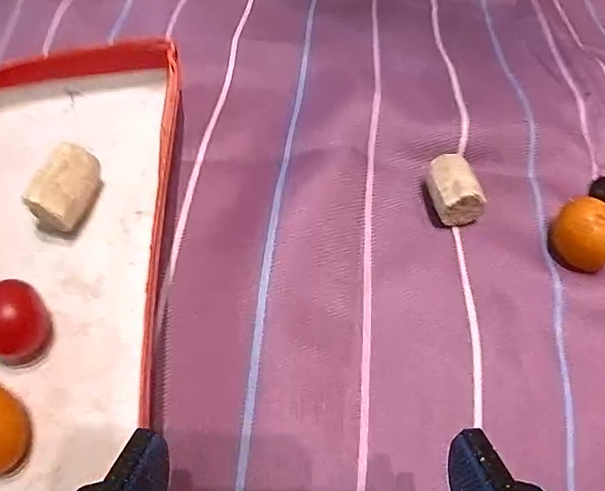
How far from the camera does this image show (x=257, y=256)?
205 mm

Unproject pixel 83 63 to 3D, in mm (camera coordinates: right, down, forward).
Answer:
(-126, -109, 253)

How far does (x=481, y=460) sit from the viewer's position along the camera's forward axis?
9.1 cm

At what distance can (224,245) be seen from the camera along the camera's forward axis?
0.210 meters

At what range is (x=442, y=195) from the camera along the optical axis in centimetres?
21.0

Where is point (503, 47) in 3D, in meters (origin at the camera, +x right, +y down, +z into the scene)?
(0.139, -0.143, 0.308)

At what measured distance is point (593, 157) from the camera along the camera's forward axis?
250mm

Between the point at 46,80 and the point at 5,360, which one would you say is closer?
the point at 5,360

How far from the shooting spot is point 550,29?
1.015ft

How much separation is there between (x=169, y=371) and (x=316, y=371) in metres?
0.056

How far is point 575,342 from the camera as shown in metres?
0.190

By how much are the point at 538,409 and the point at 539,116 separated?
169 mm

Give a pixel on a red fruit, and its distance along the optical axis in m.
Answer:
(14,318), 0.164 m

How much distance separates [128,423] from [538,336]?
0.171 m

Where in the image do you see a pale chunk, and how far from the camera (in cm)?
(457, 190), 20.8 cm

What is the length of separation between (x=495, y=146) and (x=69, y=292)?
8.64 inches

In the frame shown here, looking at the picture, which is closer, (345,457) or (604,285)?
(345,457)

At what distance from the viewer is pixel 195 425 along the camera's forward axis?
0.168 meters

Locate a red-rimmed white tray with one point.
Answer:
(154, 216)

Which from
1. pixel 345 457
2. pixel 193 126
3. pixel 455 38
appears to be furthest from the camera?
pixel 455 38
